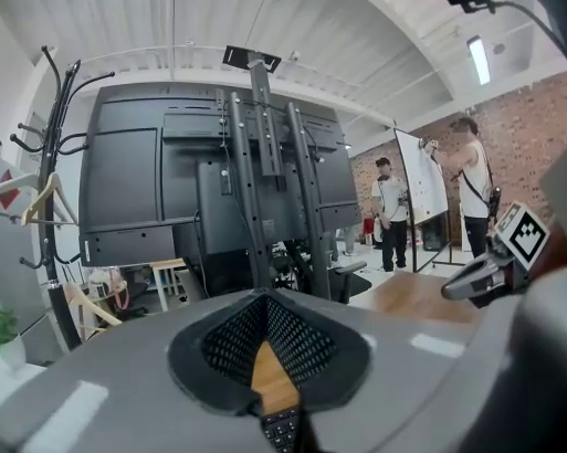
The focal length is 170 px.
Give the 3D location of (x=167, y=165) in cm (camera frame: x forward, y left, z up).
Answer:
(43.2, 36.6, 19.0)

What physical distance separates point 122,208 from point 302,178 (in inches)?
22.55

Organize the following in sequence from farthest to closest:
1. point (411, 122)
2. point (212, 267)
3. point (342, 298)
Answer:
point (411, 122) > point (342, 298) > point (212, 267)

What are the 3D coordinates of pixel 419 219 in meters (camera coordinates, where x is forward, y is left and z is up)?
(1.278, -1.211, 0.042)

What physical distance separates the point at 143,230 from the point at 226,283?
0.628m

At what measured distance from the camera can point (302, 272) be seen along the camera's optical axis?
128.8 centimetres

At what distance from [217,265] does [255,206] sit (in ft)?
2.059

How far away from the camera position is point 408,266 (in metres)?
2.210

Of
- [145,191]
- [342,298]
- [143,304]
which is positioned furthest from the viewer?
[143,304]

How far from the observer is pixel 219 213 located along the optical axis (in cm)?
47.9

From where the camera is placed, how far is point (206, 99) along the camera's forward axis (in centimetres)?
48.7

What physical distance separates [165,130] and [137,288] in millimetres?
2131

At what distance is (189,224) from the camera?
17.89 inches

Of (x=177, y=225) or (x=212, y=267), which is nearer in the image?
(x=177, y=225)

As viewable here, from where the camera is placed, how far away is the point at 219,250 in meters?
0.475

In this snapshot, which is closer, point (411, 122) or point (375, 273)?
point (375, 273)

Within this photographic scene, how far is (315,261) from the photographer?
1.773ft

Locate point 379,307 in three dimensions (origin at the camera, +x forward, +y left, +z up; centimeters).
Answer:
(50.2, -32.4, -27.6)

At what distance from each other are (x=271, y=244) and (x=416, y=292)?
567 millimetres

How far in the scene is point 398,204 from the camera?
77.14 inches

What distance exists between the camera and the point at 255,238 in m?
0.429

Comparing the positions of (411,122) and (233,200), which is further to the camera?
(411,122)

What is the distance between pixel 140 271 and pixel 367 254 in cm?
409.8
